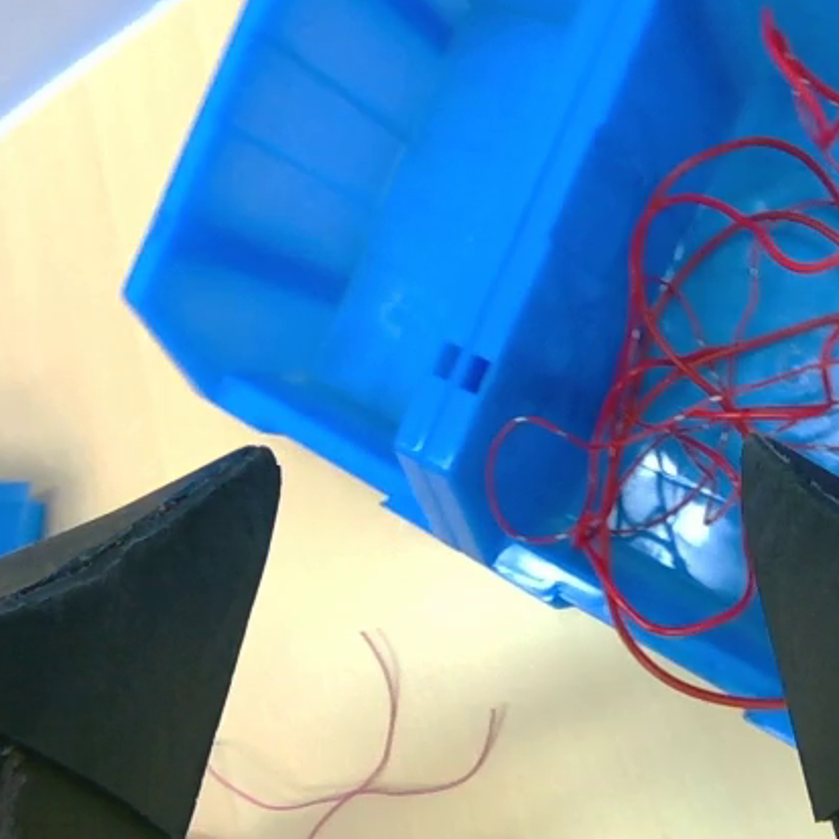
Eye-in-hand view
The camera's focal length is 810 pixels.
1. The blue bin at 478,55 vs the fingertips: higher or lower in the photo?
higher
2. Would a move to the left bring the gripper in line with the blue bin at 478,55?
yep
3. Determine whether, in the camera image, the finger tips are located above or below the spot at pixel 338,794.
above
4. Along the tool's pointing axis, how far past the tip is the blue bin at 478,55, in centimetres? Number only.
28.1
